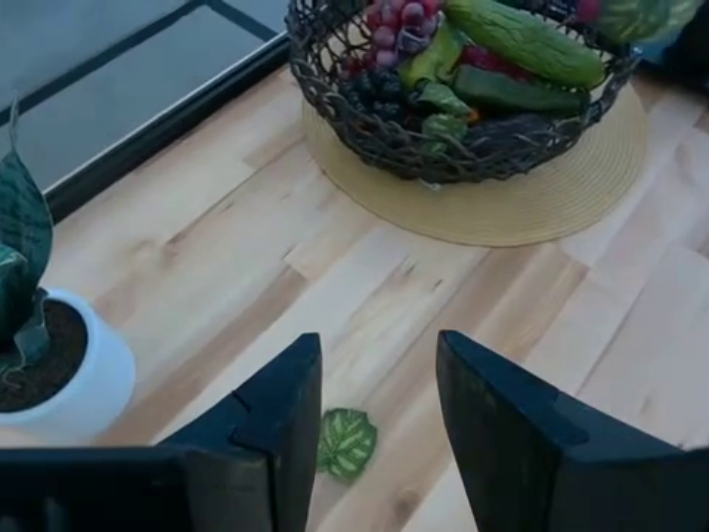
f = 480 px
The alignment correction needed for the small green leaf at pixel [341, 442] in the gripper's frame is 1 cm left and 18 cm down.
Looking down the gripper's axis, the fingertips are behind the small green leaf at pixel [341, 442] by 18 cm.
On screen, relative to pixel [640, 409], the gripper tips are higher.
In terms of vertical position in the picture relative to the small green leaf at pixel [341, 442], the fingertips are further up.
